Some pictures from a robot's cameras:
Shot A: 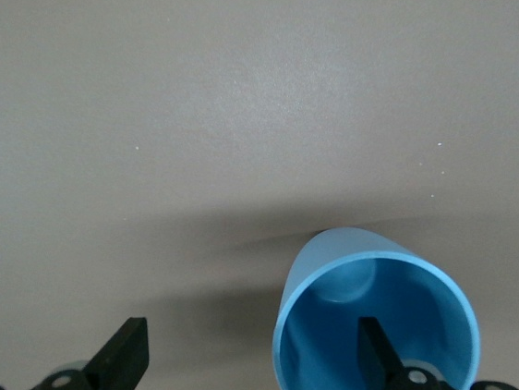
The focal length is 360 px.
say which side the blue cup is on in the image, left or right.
Right.
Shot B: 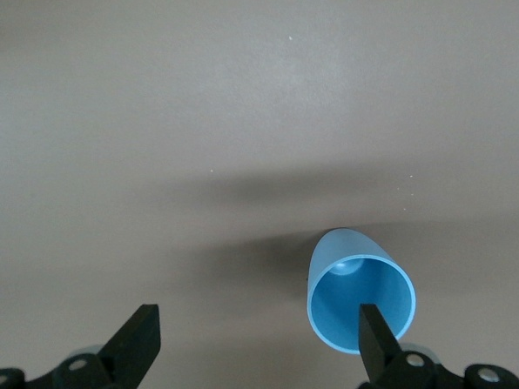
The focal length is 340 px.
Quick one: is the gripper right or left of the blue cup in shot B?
Left.
